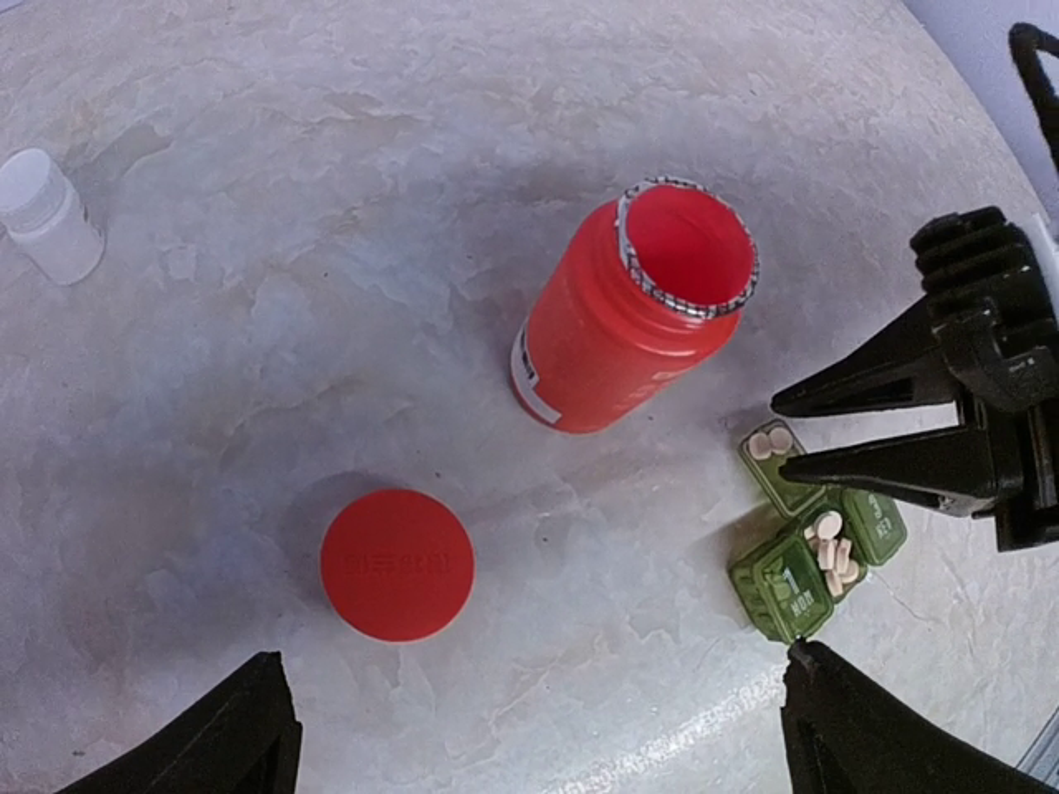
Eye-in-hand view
is the red plastic bottle at (652, 282) thinner than 6.7 centimetres across
Return JSON. Answer: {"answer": true}
How far away from the viewer does the red plastic bottle at (652, 282) sit, in cm? Return JSON. Answer: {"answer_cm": 13.5}
What's the camera's distance to the small white bottle at (42, 210), in cm? Return JSON. Answer: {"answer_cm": 15.3}
